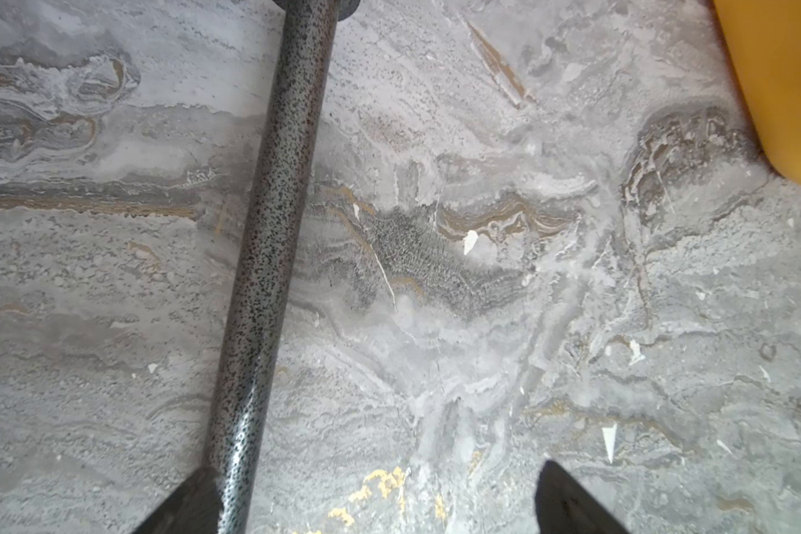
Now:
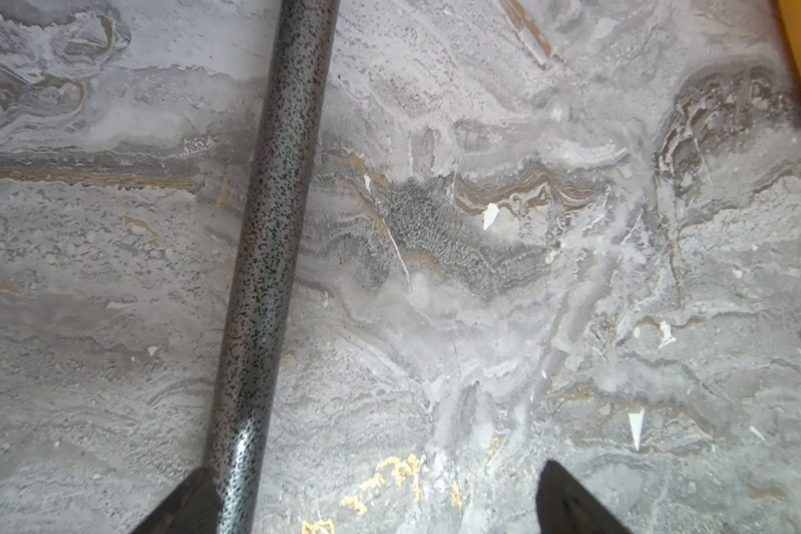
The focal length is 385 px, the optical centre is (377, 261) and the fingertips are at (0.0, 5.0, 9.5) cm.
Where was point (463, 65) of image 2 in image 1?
[444, 105]
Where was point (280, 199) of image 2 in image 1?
[276, 228]
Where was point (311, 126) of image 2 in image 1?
[305, 162]
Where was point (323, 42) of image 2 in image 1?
[316, 87]
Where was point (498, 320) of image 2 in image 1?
[478, 338]
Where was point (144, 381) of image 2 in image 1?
[144, 397]
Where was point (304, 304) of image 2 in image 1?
[296, 324]
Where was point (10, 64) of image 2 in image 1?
[28, 102]
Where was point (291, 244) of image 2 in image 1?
[285, 268]
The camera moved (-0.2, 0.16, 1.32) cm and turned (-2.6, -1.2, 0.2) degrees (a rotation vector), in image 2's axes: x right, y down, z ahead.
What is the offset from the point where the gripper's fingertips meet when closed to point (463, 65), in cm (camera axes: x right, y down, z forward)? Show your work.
Match in image 1: (444, 105)
Lens distortion: small, but non-square pixels can throw off triangulation
Depth by eye: about 18.5 cm
Right of the camera: about 4.1 cm
Down from the camera: about -8.8 cm
Offset = (right, down, depth) - fingertips = (4.1, -8.8, 18.5) - (0.0, 5.0, 9.5) = (4.1, -13.8, 9.0) cm
Would closing now pinch that exact spot? no
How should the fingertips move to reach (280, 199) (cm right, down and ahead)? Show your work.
Match in image 1: (276, 228)
Lens distortion: small, but non-square pixels can throw off triangulation
Depth by eye: about 13.6 cm
Right of the camera: about -3.4 cm
Down from the camera: about -2.0 cm
Offset = (right, down, depth) - fingertips = (-3.4, -2.0, 13.6) - (0.0, 5.0, 9.5) = (-3.4, -7.0, 4.1) cm
Would closing now pinch that exact spot? no
